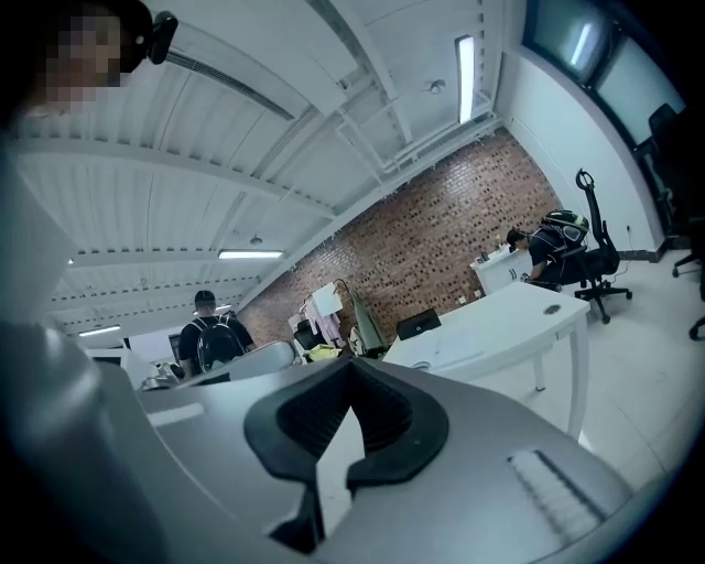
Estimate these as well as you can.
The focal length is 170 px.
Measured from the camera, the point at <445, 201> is 2.20 meters away.
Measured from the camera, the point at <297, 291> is 3.81 meters away.
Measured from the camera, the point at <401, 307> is 2.68 meters away.
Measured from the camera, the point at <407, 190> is 2.47 meters away.
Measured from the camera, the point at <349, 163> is 2.20 meters away.
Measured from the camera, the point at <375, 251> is 2.83 meters away.
